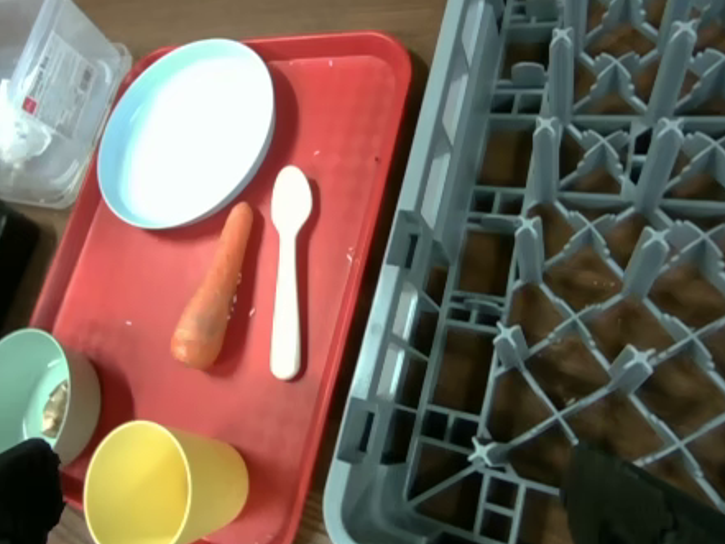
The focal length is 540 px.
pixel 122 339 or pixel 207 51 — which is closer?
pixel 122 339

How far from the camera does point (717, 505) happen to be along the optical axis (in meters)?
0.268

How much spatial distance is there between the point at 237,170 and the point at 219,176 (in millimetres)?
18

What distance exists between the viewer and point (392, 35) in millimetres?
435

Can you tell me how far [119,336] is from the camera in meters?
0.431

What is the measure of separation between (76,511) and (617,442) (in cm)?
38.3

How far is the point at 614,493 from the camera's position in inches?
3.32

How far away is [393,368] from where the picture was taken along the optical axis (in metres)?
0.275

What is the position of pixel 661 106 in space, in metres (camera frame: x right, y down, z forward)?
(0.169, -0.094, 0.318)

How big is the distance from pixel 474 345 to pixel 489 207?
0.300 ft

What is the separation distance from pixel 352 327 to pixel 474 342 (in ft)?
0.259

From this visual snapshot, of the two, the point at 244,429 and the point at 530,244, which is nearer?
the point at 530,244

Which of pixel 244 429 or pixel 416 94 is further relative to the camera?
pixel 416 94

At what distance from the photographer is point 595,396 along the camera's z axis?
0.988 feet

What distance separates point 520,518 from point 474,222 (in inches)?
6.90

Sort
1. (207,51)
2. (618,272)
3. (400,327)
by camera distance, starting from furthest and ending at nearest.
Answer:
(207,51)
(618,272)
(400,327)

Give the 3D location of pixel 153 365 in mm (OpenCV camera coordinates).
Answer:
(-166, 75, 410)

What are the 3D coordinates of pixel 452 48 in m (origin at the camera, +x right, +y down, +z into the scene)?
(0.048, -0.121, 0.294)

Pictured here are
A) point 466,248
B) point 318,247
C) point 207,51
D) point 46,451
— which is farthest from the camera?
point 207,51

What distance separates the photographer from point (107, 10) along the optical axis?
58.0cm

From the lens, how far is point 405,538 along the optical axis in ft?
0.861

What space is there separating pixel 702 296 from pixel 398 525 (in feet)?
0.670

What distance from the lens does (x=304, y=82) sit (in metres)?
0.445
